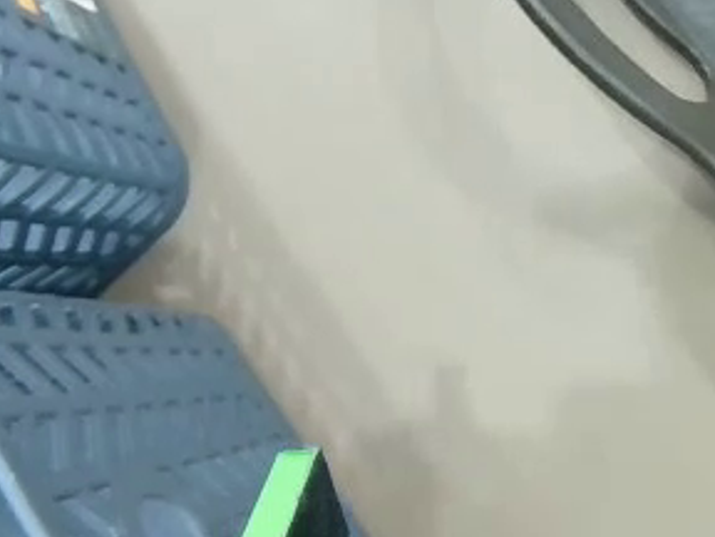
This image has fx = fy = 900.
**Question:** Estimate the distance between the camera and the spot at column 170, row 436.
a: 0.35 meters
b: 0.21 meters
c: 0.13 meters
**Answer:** b: 0.21 meters

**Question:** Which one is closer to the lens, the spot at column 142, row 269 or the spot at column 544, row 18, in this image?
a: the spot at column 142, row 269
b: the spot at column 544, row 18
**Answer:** b: the spot at column 544, row 18

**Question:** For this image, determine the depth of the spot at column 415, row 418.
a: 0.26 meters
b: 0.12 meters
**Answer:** a: 0.26 meters

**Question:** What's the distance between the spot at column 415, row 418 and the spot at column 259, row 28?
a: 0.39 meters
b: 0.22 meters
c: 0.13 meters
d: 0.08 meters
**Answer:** c: 0.13 meters

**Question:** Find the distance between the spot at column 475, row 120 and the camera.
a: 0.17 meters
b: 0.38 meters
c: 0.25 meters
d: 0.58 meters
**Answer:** c: 0.25 meters

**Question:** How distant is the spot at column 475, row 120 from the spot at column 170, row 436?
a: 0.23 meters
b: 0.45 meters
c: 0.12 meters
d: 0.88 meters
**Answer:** c: 0.12 meters

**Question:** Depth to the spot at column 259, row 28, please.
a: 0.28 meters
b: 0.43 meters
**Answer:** a: 0.28 meters

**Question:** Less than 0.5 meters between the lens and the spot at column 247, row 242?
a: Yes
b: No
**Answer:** a: Yes

